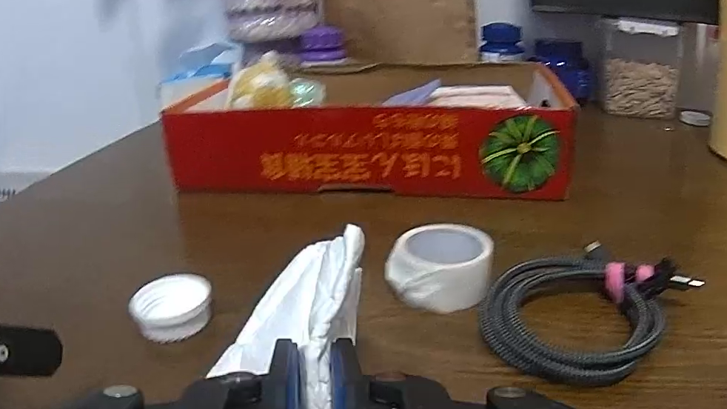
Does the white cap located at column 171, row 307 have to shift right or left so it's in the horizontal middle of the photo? Right
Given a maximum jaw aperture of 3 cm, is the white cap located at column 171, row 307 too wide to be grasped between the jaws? Yes
